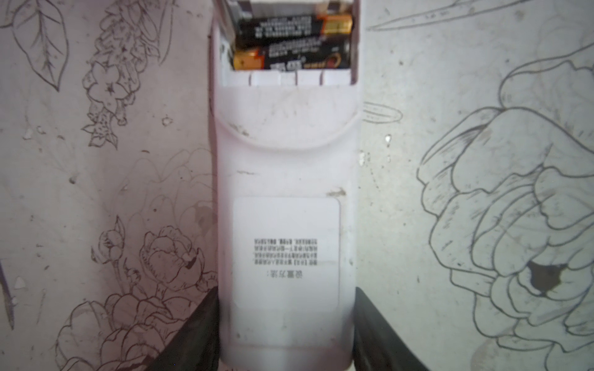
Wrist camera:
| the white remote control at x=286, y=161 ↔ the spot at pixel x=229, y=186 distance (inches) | 1 |
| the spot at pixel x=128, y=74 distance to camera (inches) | 4 |
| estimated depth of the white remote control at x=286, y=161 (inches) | 3 |
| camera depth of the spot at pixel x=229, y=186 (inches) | 3 |
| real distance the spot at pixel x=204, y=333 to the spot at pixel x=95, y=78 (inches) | 5 |
